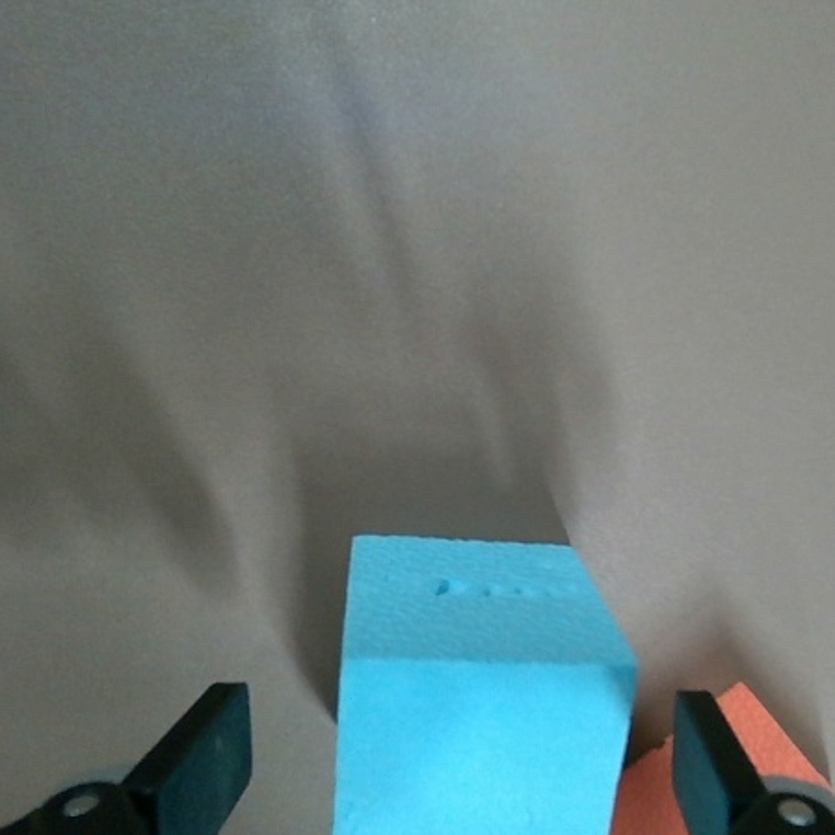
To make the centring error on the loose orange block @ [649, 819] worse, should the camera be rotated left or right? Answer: left
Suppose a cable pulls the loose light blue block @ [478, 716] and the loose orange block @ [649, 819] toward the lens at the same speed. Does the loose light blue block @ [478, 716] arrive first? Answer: yes
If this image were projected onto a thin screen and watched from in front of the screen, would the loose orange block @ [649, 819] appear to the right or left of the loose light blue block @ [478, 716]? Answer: right
